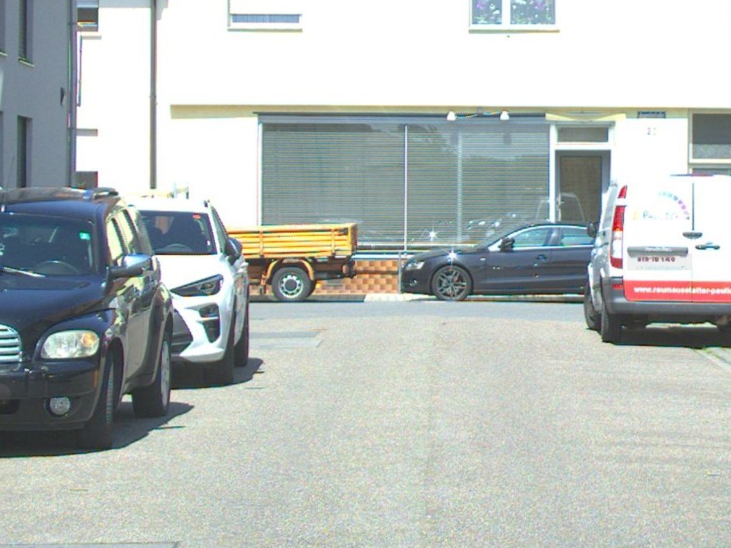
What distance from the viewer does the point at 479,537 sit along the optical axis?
41.6ft

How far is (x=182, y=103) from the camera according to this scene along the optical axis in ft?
161

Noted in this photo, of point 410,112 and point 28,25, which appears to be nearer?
point 28,25

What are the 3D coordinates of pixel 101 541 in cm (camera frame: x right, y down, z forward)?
(-122, 123, 1287)

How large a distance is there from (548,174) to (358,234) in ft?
25.8

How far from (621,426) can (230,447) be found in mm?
3181

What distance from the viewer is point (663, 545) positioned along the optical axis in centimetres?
1258

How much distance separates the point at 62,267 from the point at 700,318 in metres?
12.3

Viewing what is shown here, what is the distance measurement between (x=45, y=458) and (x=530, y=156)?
3232 centimetres

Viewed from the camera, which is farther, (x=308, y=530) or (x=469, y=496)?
(x=469, y=496)

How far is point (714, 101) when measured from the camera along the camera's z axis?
48.5m

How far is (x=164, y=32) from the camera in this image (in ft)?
161

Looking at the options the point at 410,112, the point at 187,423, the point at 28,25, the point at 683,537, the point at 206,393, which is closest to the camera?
the point at 683,537

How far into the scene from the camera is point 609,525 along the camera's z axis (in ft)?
43.4

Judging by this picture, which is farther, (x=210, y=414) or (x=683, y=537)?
(x=210, y=414)

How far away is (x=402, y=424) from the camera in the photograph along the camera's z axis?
747 inches

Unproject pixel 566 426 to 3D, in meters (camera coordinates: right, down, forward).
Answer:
(1.39, 1.05, 19.13)

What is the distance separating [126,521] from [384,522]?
1327mm

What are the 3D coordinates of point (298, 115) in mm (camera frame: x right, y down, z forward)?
(-1191, -2791, 48993)

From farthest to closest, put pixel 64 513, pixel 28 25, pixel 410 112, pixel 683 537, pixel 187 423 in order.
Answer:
pixel 410 112 > pixel 28 25 > pixel 187 423 > pixel 64 513 > pixel 683 537

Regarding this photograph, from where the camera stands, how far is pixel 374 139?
52.9 metres

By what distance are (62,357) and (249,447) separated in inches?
56.7

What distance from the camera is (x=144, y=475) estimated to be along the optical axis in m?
15.9
